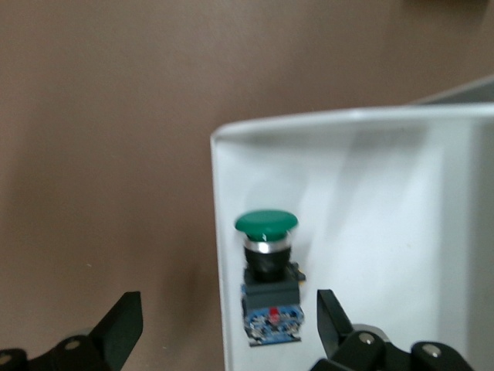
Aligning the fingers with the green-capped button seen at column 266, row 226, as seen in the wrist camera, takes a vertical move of 0.9 inches up.
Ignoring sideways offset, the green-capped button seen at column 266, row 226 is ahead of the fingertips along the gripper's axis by 2.4 inches.
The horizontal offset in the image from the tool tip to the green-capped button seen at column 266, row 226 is 1.0 inches right.
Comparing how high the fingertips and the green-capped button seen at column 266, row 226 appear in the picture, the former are lower.
